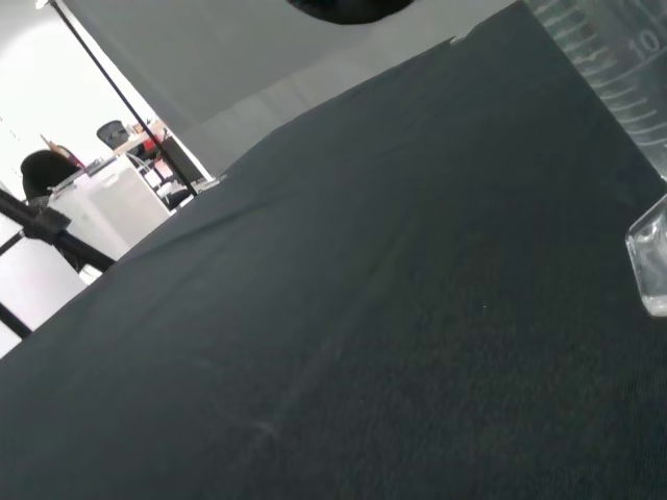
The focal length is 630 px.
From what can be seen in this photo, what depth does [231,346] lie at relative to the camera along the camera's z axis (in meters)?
0.315

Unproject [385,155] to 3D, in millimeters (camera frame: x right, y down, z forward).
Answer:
(35, -69, 458)

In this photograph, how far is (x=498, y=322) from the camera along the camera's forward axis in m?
0.203

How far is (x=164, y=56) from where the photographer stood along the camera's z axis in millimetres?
2185

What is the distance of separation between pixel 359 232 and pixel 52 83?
725.8 centimetres

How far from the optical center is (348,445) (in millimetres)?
193

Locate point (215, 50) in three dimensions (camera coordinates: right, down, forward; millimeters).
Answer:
(-388, -643, 2047)

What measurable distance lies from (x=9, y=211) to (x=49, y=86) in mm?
6753

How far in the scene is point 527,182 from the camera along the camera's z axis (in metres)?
0.281

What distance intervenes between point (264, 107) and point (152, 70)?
45.8cm

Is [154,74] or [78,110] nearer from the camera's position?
[154,74]

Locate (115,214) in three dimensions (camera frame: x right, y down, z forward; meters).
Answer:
(-0.929, -0.155, 2.687)

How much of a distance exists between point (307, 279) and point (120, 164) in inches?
103.95

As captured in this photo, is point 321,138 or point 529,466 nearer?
point 529,466

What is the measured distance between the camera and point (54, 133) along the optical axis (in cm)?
668.6

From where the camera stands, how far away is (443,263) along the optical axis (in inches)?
10.24

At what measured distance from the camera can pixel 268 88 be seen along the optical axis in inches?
80.70

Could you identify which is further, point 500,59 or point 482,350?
point 500,59

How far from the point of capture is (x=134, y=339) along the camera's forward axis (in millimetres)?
422

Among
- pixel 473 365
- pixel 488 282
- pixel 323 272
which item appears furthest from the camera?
pixel 323 272

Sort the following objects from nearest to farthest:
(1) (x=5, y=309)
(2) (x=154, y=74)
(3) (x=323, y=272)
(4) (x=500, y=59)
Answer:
(3) (x=323, y=272), (4) (x=500, y=59), (1) (x=5, y=309), (2) (x=154, y=74)

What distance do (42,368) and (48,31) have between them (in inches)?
286.04

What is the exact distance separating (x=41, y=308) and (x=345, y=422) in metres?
2.785
